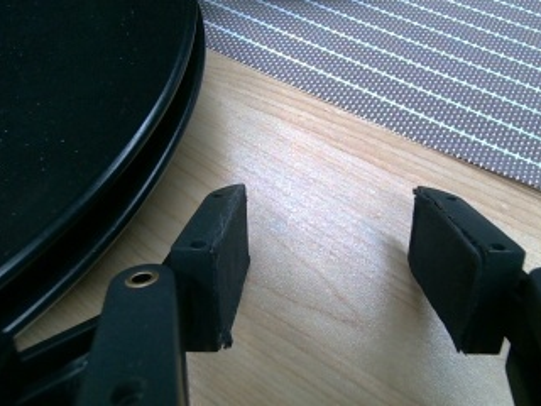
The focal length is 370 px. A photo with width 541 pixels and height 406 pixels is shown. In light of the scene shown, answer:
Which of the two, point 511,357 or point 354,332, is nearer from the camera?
point 511,357

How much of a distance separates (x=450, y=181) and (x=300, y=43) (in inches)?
3.39

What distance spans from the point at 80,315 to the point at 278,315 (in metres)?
0.05

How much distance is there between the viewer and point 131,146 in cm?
8.7

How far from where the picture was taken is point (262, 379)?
0.305ft

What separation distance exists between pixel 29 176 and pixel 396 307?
0.11 meters

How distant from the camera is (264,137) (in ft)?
0.43

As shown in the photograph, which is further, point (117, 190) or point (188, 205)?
point (188, 205)

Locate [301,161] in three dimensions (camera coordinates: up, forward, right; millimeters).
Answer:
(14, 126, 11)

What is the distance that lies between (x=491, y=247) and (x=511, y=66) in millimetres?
119

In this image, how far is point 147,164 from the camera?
9.4 cm

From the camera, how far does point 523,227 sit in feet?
0.36

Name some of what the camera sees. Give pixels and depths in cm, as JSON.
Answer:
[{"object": "larger plate", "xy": [46, 102], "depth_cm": 11.7}, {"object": "grey striped placemat", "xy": [452, 58], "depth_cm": 14.8}]

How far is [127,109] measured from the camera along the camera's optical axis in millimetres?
109

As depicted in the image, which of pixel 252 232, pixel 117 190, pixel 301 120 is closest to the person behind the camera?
pixel 117 190

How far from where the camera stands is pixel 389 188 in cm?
11.9

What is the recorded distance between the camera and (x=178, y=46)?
0.336ft

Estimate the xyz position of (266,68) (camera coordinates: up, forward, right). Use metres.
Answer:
(0.054, 0.149, -0.001)
